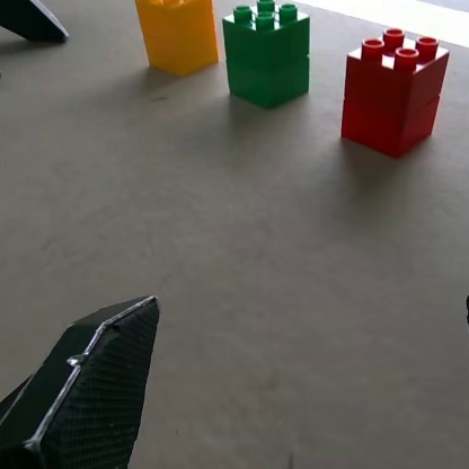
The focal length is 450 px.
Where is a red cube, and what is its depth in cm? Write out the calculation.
Position in the image: (395, 90)
Edges: (377, 150), (403, 32)
Apparent span = √((403 - 377)² + (150 - 32)²) = 121 px
Actual span ≈ 5.2 cm
Depth = focal length · actual span / apparent span = 450 · 5.2 / 121 = 19.3 cm
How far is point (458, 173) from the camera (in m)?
0.198
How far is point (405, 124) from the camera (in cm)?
19.6
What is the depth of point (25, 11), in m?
0.303
